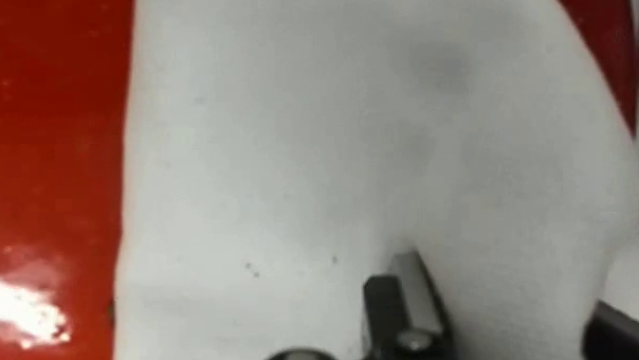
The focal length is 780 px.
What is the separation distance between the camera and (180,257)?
0.554 ft

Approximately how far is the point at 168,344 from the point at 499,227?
7.7 cm

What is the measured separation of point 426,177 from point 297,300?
0.127ft

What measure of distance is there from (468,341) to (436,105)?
4.7 cm

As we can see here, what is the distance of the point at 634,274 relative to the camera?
225 millimetres

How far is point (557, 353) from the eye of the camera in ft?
0.430

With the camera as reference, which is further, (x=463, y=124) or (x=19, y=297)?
(x=19, y=297)

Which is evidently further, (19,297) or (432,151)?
(19,297)

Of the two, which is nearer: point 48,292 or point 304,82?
point 304,82

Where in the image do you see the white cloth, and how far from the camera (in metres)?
[326, 83], 0.160 metres

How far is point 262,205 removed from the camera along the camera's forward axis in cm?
16.6

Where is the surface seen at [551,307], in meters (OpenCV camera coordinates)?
(0.041, 0.022, 0.135)

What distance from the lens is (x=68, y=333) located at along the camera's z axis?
19.8 centimetres

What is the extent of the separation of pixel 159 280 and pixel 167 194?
19 millimetres

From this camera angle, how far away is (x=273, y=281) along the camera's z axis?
16.7 cm

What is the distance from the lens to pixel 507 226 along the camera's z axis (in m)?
0.142

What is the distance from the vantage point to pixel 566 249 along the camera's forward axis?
138mm

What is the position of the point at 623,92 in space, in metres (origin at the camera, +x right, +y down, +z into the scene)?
(0.067, -0.019, 0.171)
